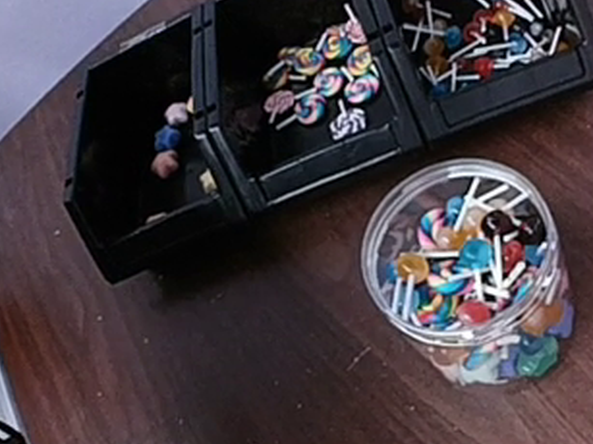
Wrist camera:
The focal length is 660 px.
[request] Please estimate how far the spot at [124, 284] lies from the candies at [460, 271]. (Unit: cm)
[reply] 28.9 cm
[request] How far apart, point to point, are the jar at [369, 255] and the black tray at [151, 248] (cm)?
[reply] 20.2 cm
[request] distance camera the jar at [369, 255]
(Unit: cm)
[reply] 29.2 cm
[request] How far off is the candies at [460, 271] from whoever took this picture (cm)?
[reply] 28.7 cm
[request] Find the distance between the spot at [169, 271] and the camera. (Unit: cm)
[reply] 47.3 cm
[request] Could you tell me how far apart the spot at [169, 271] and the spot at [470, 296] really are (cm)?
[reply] 25.6 cm
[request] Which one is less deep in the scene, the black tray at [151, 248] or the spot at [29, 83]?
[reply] the black tray at [151, 248]
